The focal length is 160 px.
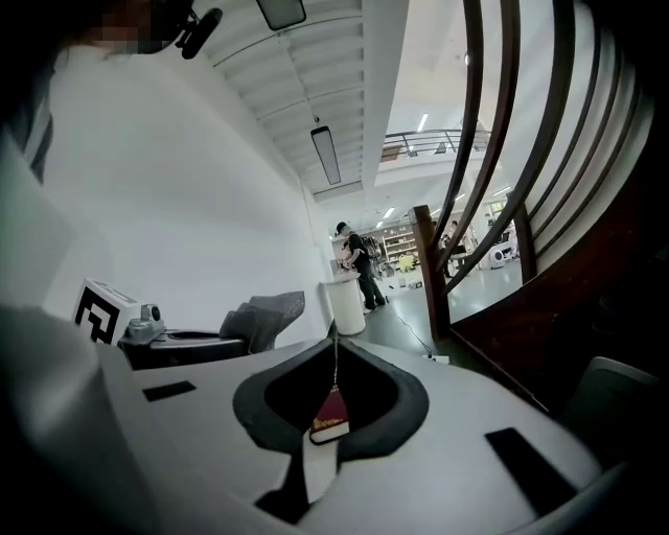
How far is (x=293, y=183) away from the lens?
2121mm

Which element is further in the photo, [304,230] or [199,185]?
[304,230]

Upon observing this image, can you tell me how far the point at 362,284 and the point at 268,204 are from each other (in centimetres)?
191.4

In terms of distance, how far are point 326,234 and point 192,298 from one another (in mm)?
3692

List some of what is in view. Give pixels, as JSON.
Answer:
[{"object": "book", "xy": [330, 415]}]

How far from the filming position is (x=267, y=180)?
130.6cm

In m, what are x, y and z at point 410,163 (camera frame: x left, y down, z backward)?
(-1.639, -2.184, -2.971)

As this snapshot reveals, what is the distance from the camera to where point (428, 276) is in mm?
1308

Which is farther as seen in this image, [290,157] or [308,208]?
[308,208]

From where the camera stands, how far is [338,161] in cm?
240.1

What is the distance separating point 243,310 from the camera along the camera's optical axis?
0.173m

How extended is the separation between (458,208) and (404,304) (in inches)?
167.07

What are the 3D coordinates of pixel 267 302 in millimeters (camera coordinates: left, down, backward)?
(86, 50, -186)

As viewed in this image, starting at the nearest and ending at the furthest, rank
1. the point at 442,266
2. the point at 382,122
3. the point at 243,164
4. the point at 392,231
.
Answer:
the point at 243,164 → the point at 442,266 → the point at 382,122 → the point at 392,231

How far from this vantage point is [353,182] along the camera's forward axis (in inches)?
130.64

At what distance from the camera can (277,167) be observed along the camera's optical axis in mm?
1613

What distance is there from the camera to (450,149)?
121.95 inches

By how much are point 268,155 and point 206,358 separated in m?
1.872
